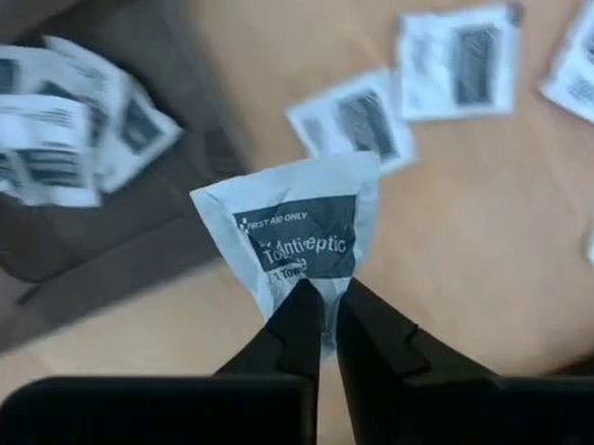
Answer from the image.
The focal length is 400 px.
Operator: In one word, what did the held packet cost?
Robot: Unknown
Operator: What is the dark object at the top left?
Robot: It is a dark container holding some white packets.
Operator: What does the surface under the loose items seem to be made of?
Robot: It seems to be made of wood.
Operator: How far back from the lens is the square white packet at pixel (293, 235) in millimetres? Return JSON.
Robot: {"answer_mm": 103}
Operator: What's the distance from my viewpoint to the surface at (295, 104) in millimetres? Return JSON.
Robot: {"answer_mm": 208}
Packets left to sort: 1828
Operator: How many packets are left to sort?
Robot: 1828 packets
